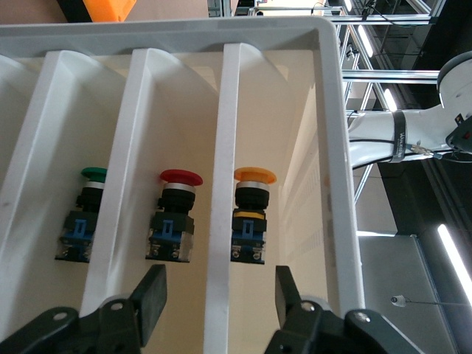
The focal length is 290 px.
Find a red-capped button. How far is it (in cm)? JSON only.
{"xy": [172, 176], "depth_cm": 24.8}
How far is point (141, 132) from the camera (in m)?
0.202
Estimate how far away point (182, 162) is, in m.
0.317
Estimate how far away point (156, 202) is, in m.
0.249
